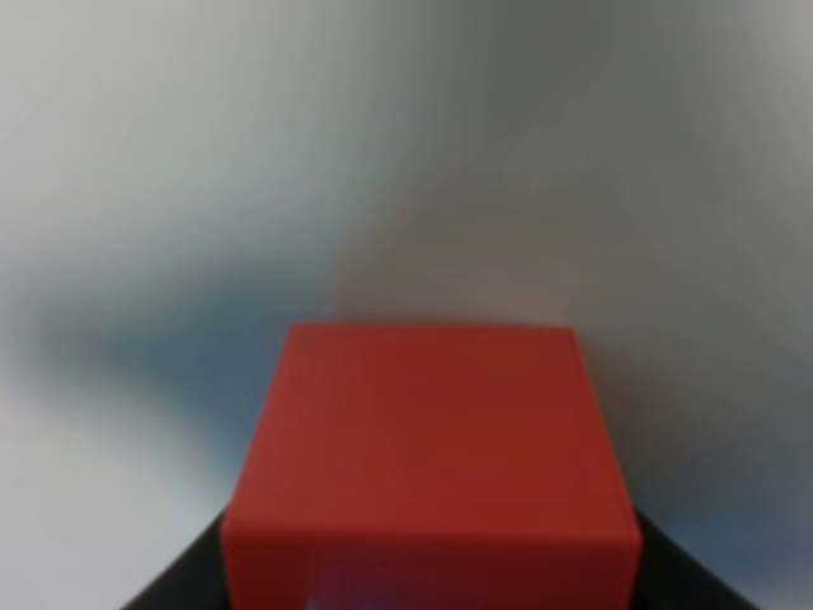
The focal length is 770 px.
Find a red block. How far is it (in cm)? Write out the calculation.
Pixel: (430, 469)
Edge pixels: (244, 467), (616, 467)
Apparent size = 616 − 244 = 372 px
Real size ≈ 4.0 cm
Distance from the camera = focal length × real size ÷ apparent size = 770 × 4.0 ÷ 372 = 8.3 cm
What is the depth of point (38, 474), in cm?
13.4
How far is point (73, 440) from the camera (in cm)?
12.9
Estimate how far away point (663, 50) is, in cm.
8.4
